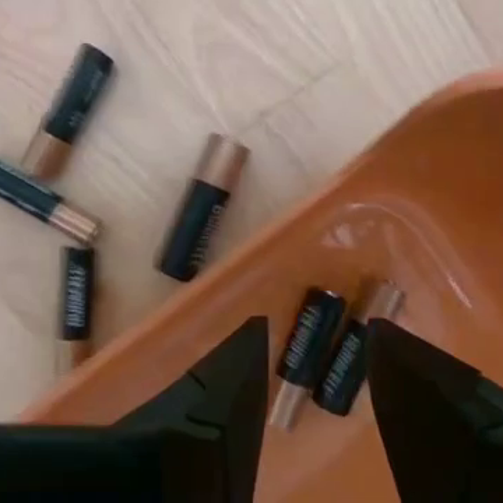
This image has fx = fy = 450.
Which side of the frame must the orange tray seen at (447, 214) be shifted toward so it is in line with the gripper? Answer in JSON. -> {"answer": "left"}
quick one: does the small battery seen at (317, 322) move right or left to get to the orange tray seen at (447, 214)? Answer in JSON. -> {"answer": "right"}
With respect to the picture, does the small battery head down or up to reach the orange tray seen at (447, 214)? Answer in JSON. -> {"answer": "up"}
